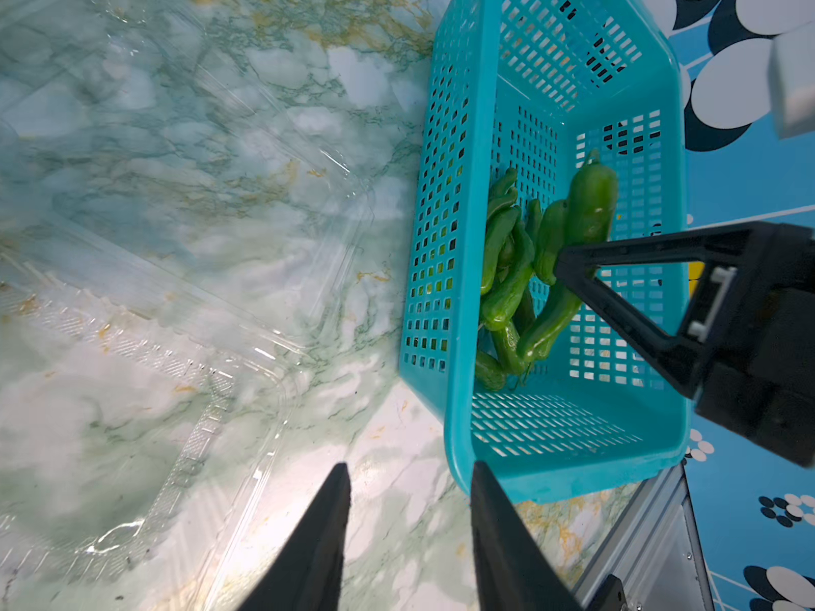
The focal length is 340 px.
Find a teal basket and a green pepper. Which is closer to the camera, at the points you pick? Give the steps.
Teal basket: at (555, 77), depth ≈ 33.7 cm
Green pepper: at (497, 306), depth ≈ 24.3 cm
Comparison: 24.3 < 33.7
Answer: green pepper
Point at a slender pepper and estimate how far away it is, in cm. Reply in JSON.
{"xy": [501, 225], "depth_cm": 26.1}
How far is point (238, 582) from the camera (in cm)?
18.4
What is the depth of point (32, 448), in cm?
14.5
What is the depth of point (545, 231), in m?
0.237
